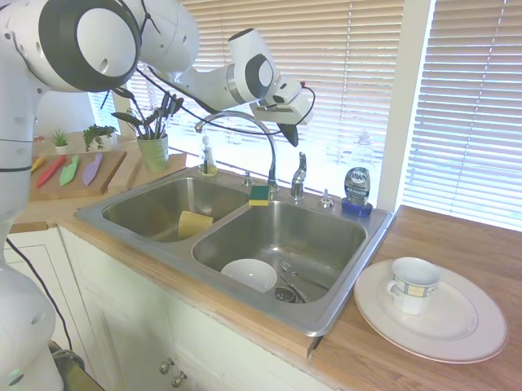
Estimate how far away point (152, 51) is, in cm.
48.0
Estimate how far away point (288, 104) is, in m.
0.779
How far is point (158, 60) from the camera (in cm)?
50.3
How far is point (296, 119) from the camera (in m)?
0.816
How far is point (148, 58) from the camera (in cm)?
49.3
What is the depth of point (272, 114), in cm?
87.2
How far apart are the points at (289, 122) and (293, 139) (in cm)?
7.7
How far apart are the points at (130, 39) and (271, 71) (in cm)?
40.4
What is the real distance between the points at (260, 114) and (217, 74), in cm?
22.4
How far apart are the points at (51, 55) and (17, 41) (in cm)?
6.0
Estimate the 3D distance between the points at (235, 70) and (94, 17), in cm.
37.8
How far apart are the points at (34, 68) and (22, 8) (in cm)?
6.2
